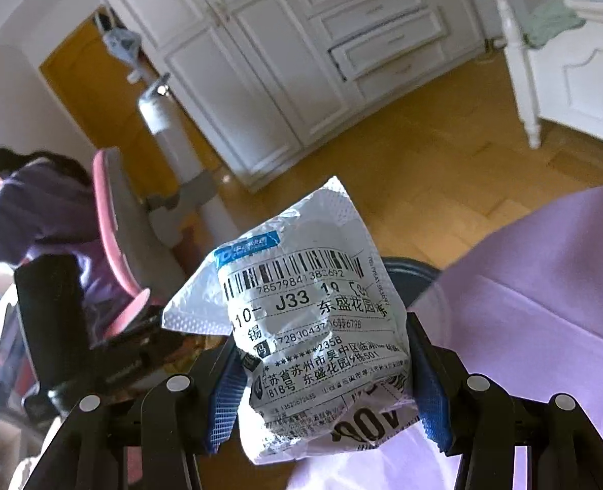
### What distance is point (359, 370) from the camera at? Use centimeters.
9.0 cm

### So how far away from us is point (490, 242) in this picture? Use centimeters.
24.8 cm

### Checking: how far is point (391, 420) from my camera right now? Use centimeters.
9.2 cm

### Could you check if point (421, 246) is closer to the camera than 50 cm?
No

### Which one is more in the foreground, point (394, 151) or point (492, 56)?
Point (394, 151)

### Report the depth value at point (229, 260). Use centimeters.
11.5 cm

